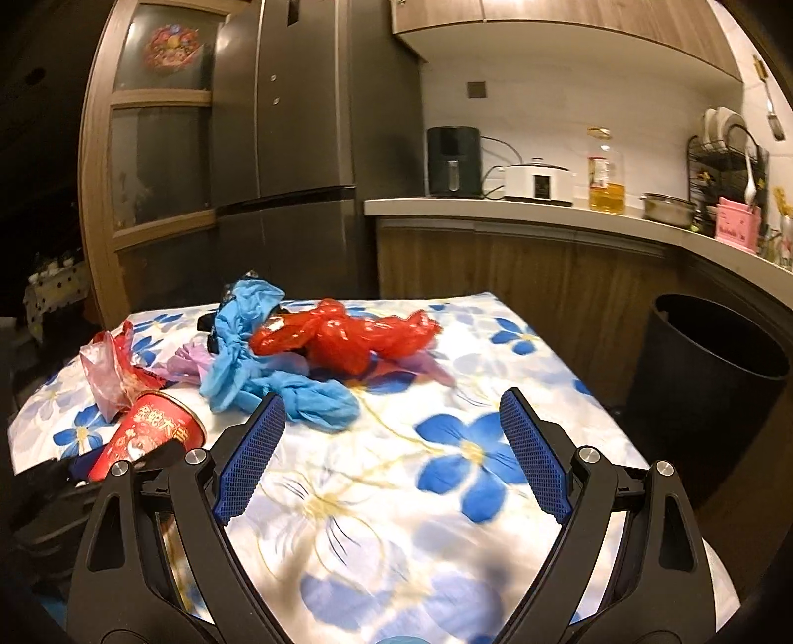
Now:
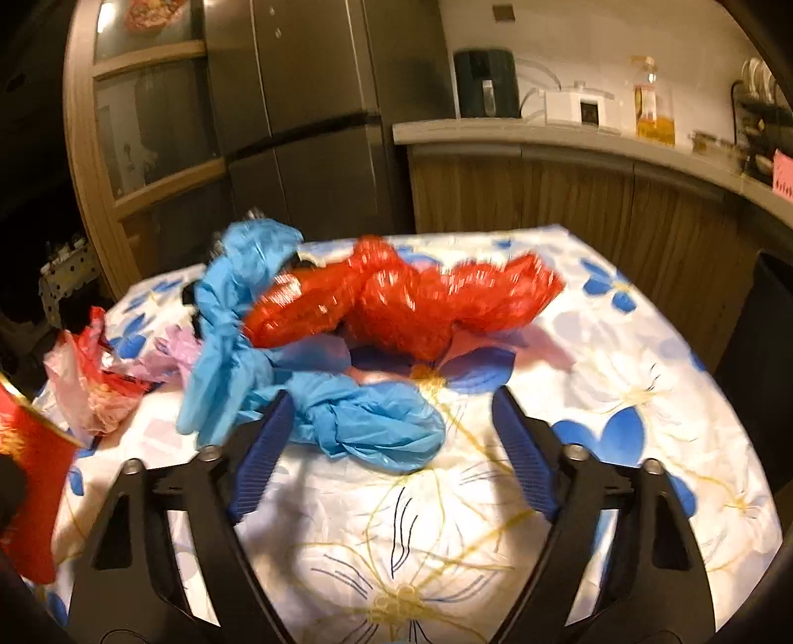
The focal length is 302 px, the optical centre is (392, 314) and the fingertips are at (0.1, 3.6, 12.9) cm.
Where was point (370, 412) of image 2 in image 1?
[315, 392]
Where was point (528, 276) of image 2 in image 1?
[418, 325]
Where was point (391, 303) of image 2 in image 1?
[334, 336]
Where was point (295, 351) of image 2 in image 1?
[276, 361]
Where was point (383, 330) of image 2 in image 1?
[328, 351]
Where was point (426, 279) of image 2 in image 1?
[356, 323]
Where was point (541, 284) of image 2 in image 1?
[426, 329]
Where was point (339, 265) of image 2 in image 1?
[306, 313]
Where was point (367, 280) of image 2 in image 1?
[322, 323]
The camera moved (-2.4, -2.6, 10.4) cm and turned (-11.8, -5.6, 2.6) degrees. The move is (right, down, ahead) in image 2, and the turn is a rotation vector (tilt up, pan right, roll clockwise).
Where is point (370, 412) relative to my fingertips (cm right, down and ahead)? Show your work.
Same point in image 1: (315, 392)
Lens distortion: small
Without the rotation = (315, 392) rotated by (11.8, 5.6, -2.6) degrees = (350, 330)
Shift in y = 330 − 412 = -82 px
Pixels from centre = 330 − 314 = 16 px
Depth = (focal length × move down − pixels from centre × move ahead) / shift = (302 × (-2.6) − 16 × 10.4) / (-82) = (-785.2 − 166.4) / (-82) = -951.6 / (-82) = 11.6 cm
Right of the camera = (x − centre x) × depth / focal length = (370 − 392) × 11.6 / 302 = -0.8 cm
Down from the camera = (y − centre y) × depth / focal length = (412 − 314) × 11.6 / 302 = 3.8 cm
From the fingertips = (right, down, depth) − fingertips = (-0.8, 3.8, 11.6) − (0.1, 3.6, 12.9) = (-0.9, 0.2, -1.3) cm
Between the fingers? yes
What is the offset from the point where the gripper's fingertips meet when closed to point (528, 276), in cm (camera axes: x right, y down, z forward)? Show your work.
Same point in image 1: (418, 325)
Lens distortion: too large to triangulate
Depth by eye ≈ 13.8 cm
Right of the camera ≈ 6.7 cm
Down from the camera ≈ -1.9 cm
From the fingertips = (right, down, depth) − fingertips = (6.7, -1.9, 13.8) − (0.1, 3.6, 12.9) = (6.6, -5.5, 0.9) cm
Between the fingers? no
